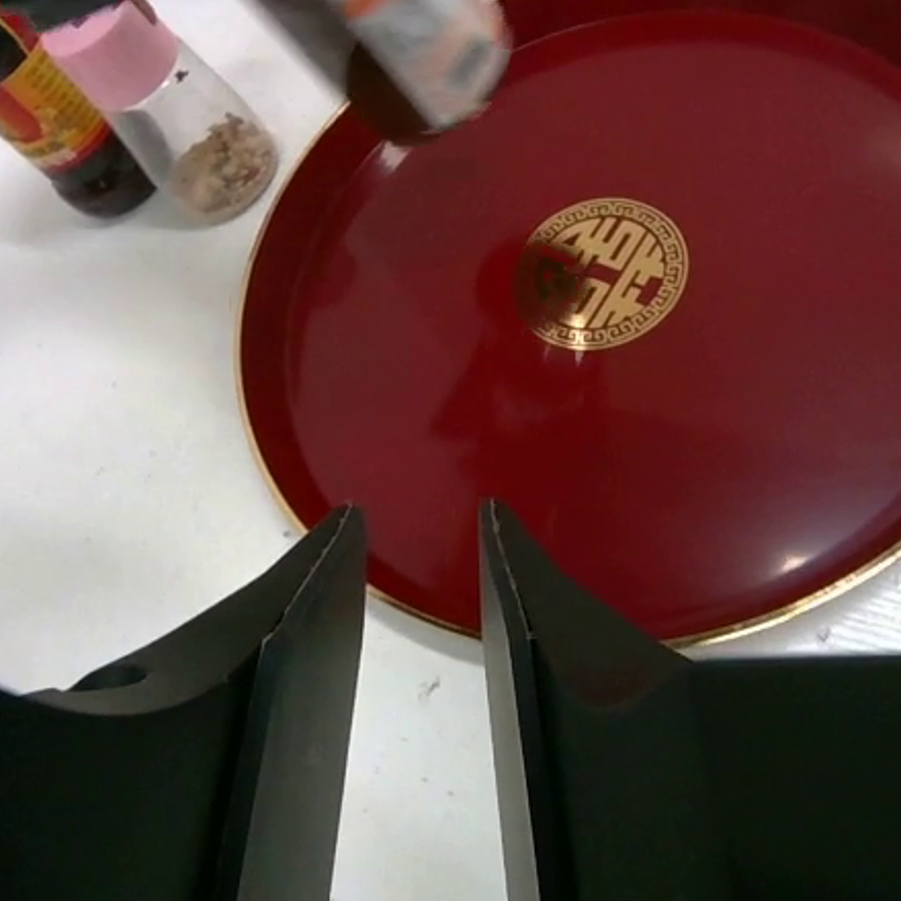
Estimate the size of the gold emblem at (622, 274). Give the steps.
Actual span ≈ 6.7 cm
Opposite edges: (519, 274), (687, 274)
Span in pixels = 687 − 519 = 168 px
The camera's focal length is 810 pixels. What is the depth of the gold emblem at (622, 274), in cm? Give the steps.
Depth = focal length × actual span / span in pixels = 810 × 6.7 / 168 = 32.3 cm
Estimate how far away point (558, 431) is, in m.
0.30
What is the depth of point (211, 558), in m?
0.33
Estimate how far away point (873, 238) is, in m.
0.28
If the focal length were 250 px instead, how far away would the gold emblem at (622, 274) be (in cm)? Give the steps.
Depth = focal length × actual span / span in pixels = 250 × 6.7 / 168 = 10.0 cm
